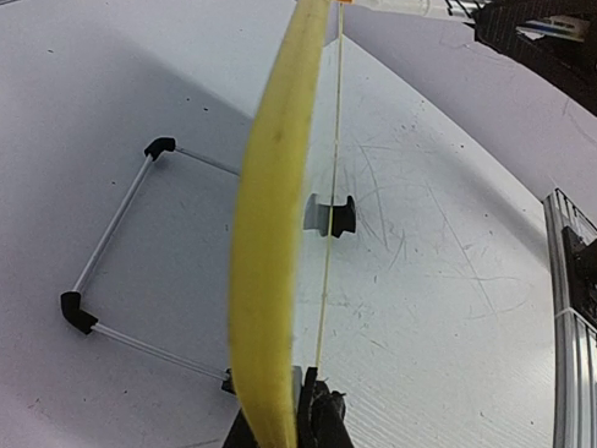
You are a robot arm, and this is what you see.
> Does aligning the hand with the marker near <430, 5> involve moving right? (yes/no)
yes
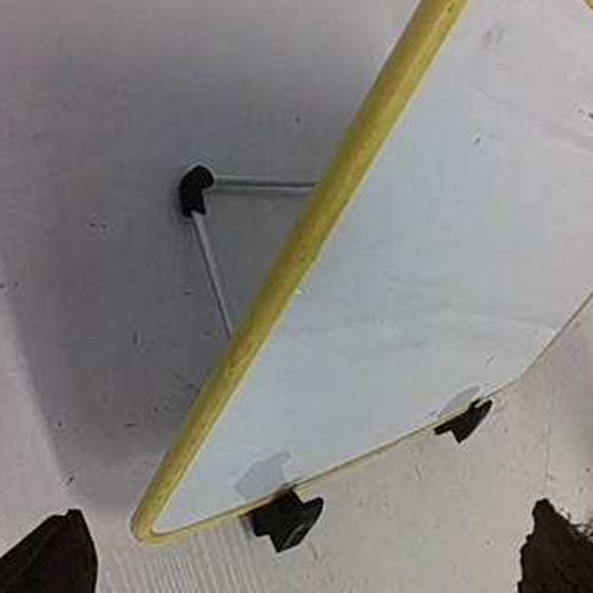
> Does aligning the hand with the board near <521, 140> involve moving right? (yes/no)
yes
